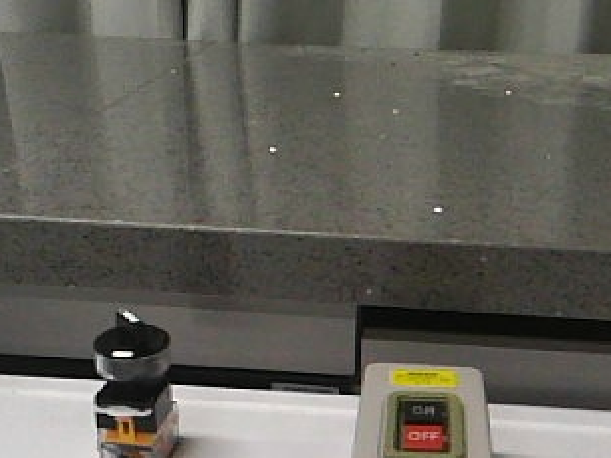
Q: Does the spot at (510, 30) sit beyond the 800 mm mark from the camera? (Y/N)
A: Y
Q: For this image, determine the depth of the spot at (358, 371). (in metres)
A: Depth: 0.544 m.
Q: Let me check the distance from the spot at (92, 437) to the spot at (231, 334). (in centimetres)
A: Just about 9.5 cm.
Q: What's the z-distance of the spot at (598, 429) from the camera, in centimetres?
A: The depth is 50.3 cm.
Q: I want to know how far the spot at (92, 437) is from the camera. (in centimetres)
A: Approximately 49.4 cm.
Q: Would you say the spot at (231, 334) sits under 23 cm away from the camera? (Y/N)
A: N
